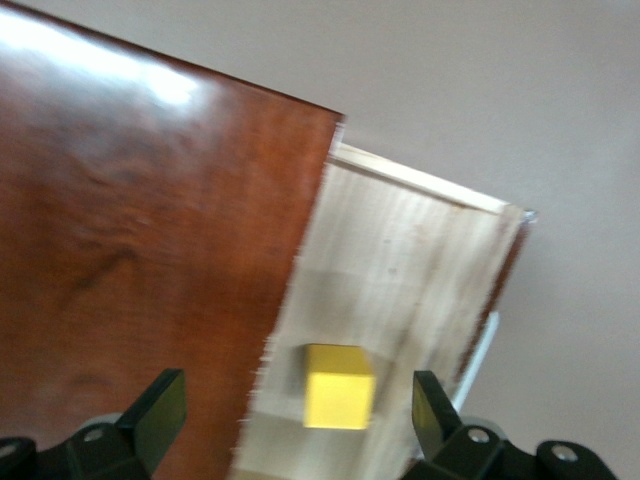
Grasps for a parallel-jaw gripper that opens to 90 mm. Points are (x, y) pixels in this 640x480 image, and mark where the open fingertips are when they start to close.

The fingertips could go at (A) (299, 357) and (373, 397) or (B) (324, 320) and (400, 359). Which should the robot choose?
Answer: A

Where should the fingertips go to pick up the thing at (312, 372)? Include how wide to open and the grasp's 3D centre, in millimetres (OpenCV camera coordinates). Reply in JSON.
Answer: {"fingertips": [[291, 379], [376, 384]], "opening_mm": 72, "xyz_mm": [10, 116, 326]}

